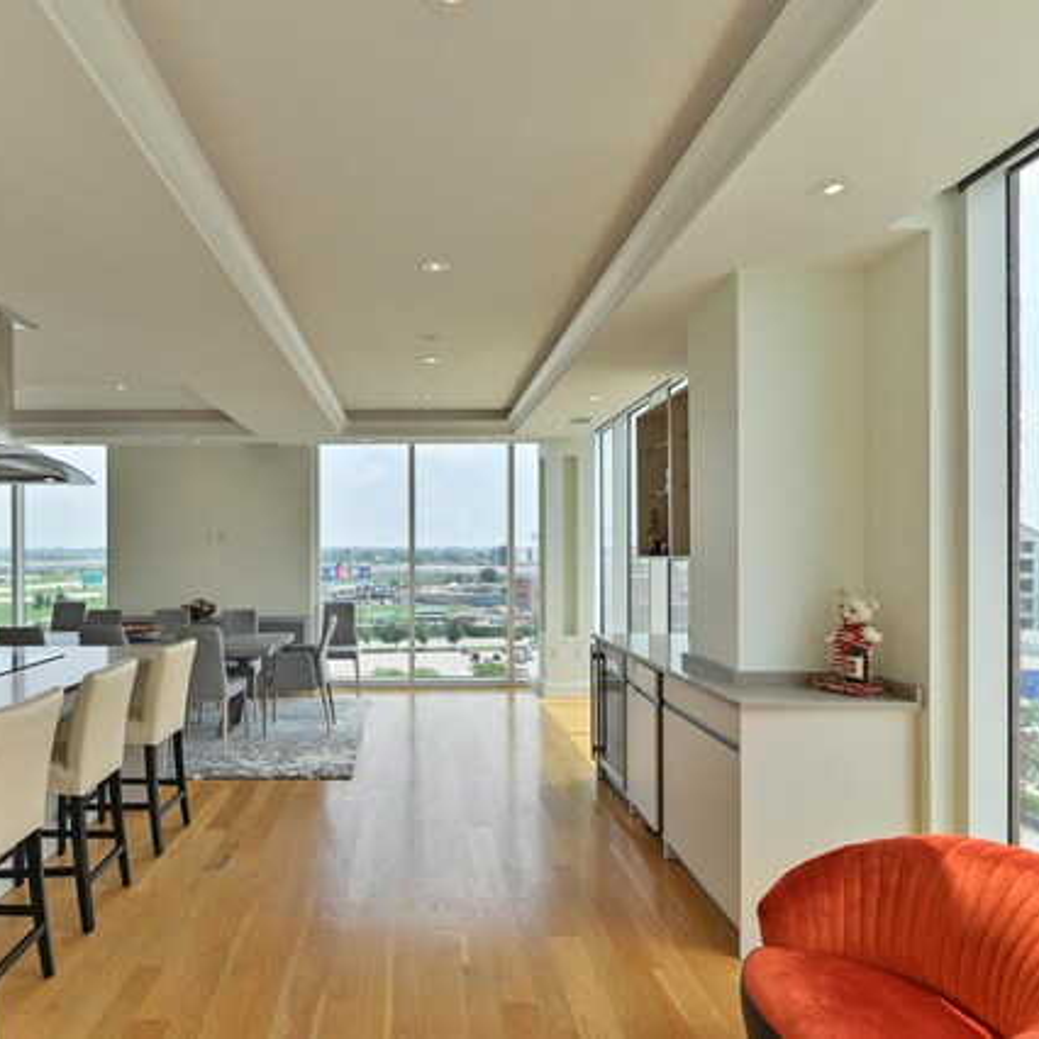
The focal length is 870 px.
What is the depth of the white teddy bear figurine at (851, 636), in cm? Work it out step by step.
Edges: (844, 589), (844, 694)
Actual size: about 38.8 cm
Size in the image = 694 - 589 = 105 px
Distance = focal length * actual size / size in the image = 870 * 38.8 / 105 = 321.5 cm
